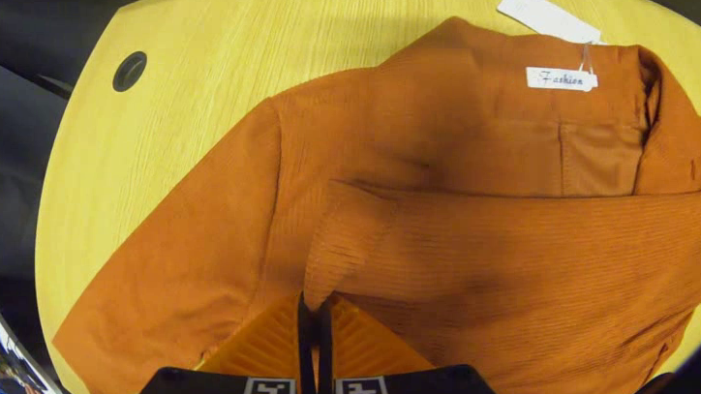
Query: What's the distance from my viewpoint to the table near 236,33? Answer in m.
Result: 0.216 m.
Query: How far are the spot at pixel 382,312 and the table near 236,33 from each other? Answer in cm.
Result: 25.7 cm.
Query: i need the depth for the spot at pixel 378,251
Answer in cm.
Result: 15.5 cm.
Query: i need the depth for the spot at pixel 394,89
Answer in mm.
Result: 173 mm.
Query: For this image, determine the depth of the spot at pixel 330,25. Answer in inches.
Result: 7.9 in.
